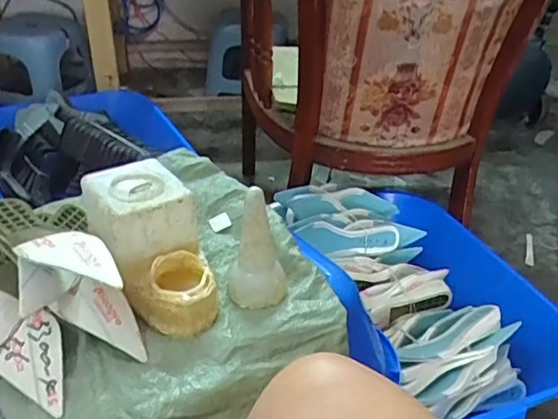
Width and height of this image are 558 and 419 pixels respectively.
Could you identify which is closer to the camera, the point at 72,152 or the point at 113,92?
the point at 72,152

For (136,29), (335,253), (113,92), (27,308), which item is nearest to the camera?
(27,308)

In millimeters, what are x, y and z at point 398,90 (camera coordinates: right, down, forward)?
(233, -233, 1108)

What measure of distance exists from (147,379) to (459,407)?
0.53 m

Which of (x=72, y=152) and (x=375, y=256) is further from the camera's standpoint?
(x=72, y=152)

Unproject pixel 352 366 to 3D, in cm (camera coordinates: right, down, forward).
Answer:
(6.5, 13.9, 50.0)

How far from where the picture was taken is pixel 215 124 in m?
1.98

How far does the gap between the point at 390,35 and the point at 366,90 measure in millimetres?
152

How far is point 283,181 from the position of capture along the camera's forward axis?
1721mm

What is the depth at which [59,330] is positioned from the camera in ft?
1.94

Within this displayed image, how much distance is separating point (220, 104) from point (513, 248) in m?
1.02

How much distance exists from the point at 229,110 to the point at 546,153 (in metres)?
1.12

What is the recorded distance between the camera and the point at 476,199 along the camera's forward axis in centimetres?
150.7

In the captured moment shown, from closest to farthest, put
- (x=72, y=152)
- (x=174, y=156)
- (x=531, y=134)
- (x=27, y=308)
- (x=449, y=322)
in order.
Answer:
(x=27, y=308), (x=174, y=156), (x=449, y=322), (x=72, y=152), (x=531, y=134)

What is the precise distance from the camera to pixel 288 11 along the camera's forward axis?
1.73m

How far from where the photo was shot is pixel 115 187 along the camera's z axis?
669mm

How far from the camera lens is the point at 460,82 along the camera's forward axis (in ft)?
3.60

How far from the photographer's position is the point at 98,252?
56.9 cm

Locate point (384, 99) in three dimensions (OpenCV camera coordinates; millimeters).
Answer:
(209, -219, 1126)

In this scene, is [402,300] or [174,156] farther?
[402,300]

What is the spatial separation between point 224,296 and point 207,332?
0.08 m

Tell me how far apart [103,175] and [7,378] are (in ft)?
0.83

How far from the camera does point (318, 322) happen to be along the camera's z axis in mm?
651
